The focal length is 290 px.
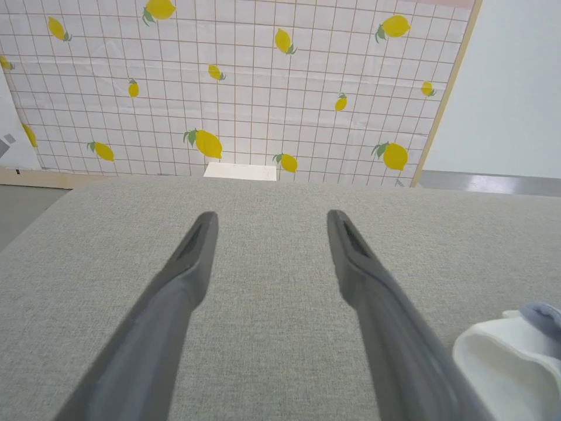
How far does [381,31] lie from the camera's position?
0.727 meters

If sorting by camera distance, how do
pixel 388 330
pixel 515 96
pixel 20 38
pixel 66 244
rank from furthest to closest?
1. pixel 515 96
2. pixel 20 38
3. pixel 66 244
4. pixel 388 330

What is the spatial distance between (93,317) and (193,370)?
92 mm

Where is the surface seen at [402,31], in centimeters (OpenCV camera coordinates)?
(31.5, -46.3, 73.0)

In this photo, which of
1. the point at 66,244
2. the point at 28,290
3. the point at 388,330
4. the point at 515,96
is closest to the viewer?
the point at 388,330

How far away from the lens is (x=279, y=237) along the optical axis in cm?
29.9

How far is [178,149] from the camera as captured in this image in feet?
2.913

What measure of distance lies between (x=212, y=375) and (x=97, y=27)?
88.2cm

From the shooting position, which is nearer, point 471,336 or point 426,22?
point 471,336

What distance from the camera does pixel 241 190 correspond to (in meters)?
0.382

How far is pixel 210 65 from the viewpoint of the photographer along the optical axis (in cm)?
75.0

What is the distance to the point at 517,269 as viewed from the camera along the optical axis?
0.288 m

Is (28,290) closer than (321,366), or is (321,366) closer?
(321,366)

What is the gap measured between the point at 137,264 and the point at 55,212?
175 mm

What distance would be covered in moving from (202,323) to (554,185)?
1.611 m

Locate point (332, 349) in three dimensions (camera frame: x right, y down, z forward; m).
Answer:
(0.036, 0.098, 0.205)

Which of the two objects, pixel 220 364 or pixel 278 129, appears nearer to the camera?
pixel 220 364

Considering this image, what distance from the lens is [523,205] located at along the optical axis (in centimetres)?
41.3

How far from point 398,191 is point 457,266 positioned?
0.506ft

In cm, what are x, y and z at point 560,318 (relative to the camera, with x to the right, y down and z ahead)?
(19.0, 7.3, 19.9)

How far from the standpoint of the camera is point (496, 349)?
0.682 feet

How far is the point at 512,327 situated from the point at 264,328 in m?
0.175

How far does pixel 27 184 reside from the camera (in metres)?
0.952
